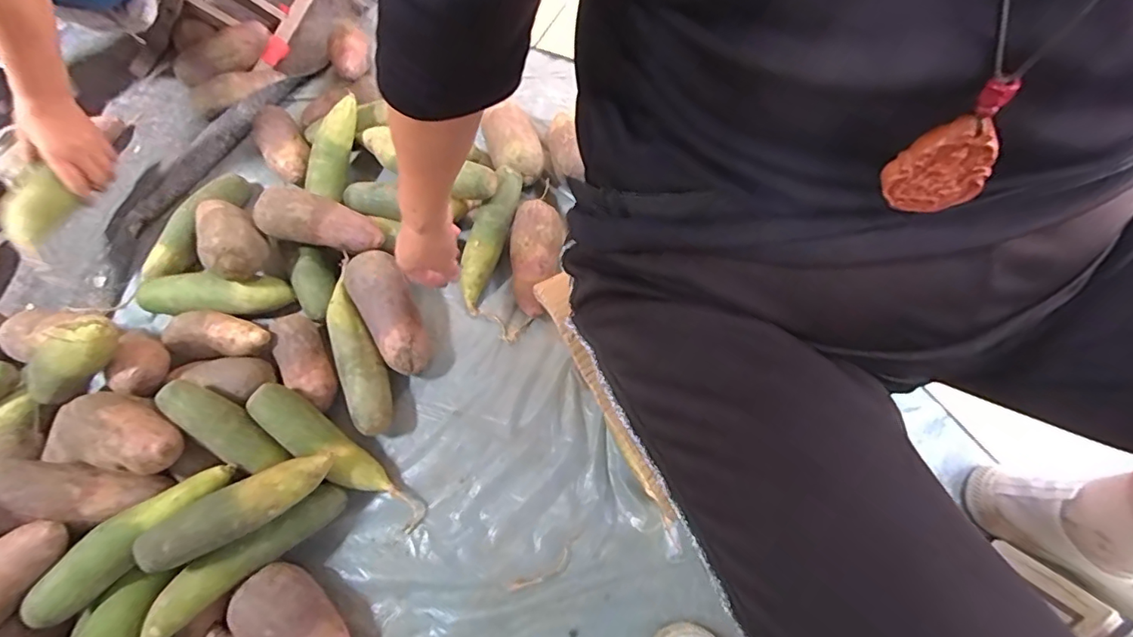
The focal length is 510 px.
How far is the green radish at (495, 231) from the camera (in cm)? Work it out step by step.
Edge pixels: (510, 168), (466, 307)
Real span: about 19.9 cm
Span in pixels = sqrt((510 - 466)^2 + (307 - 168)^2) = 146 px
Distance from the camera = focal length * real span / span in pixels = 510 * 19.9 / 146 = 69.5 cm
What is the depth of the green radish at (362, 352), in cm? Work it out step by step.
Edge pixels: (342, 267), (388, 429)
Real span: about 21.7 cm
Span in pixels = sqrt((388 - 342)^2 + (429 - 267)^2) = 168 px
Distance from the camera = focal length * real span / span in pixels = 510 * 21.7 / 168 = 65.9 cm
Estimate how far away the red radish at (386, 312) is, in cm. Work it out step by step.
Edge pixels: (359, 253), (423, 371)
Real span: about 17.5 cm
Span in pixels = sqrt((423 - 359)^2 + (371 - 253)^2) = 134 px
Distance from the camera = focal length * real span / span in pixels = 510 * 17.5 / 134 = 66.6 cm
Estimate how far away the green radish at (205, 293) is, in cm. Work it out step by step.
Edge pixels: (133, 296), (294, 296)
Real span: about 21.7 cm
Span in pixels = 294 - 133 = 161 px
Distance from the camera = focal length * real span / span in pixels = 510 * 21.7 / 161 = 68.7 cm
